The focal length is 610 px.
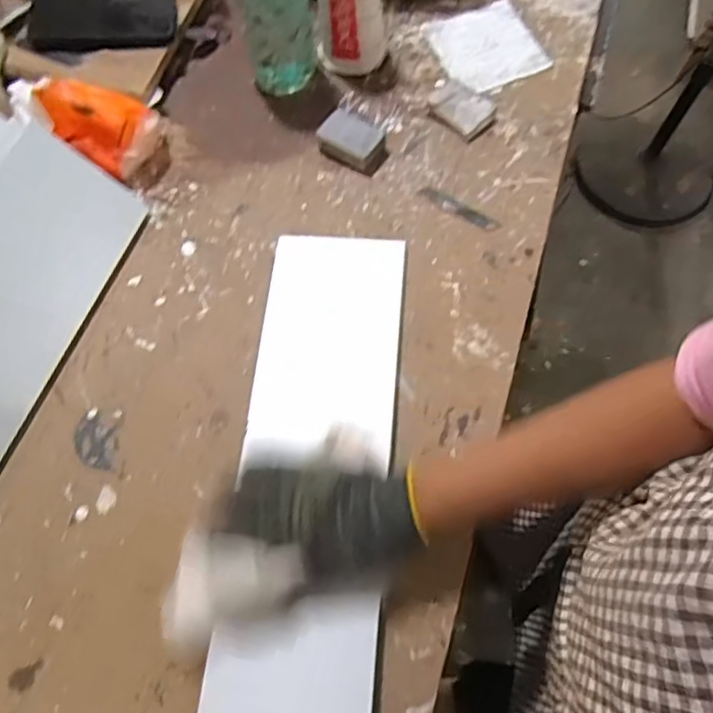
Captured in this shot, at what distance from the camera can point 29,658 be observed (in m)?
0.509

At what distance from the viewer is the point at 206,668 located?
0.488m

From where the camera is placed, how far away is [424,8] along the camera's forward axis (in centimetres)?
80.2

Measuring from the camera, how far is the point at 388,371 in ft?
1.926

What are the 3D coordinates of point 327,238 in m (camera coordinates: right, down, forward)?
(-0.031, -0.123, 0.656)

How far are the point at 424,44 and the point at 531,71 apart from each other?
0.137 meters

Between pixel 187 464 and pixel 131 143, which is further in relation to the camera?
pixel 131 143

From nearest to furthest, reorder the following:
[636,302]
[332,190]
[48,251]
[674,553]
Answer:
[674,553], [48,251], [332,190], [636,302]

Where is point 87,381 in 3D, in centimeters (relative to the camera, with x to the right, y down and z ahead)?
(-26.9, 2.7, 61.1)

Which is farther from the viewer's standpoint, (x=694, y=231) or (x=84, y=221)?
(x=694, y=231)

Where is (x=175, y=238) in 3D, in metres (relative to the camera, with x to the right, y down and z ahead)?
(-0.199, -0.128, 0.681)

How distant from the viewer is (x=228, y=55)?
0.802 metres

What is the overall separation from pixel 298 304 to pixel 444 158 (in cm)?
24.5

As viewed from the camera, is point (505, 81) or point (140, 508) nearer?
point (140, 508)

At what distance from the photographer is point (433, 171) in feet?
2.290

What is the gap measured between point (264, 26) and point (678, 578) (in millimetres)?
673

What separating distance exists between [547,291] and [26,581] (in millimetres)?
1307

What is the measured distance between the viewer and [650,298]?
1.519 metres

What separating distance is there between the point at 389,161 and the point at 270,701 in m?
0.566

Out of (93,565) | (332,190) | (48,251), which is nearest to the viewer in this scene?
(93,565)

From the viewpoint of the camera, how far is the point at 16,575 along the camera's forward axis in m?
0.540

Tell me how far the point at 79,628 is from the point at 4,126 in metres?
0.488

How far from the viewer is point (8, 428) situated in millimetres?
576
